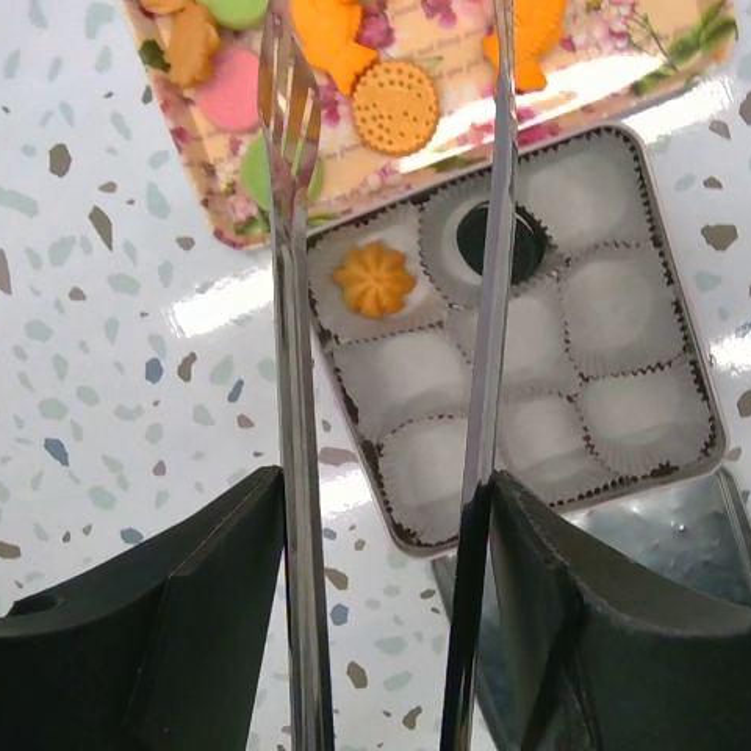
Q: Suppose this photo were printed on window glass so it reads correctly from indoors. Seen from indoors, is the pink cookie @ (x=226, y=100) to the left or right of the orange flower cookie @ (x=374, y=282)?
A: left
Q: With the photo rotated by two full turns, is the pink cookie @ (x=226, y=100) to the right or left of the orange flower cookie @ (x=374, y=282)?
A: left
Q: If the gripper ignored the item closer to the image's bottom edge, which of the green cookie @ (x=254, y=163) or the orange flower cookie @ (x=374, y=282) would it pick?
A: the green cookie
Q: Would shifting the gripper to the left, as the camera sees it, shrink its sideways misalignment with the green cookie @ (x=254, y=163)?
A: yes
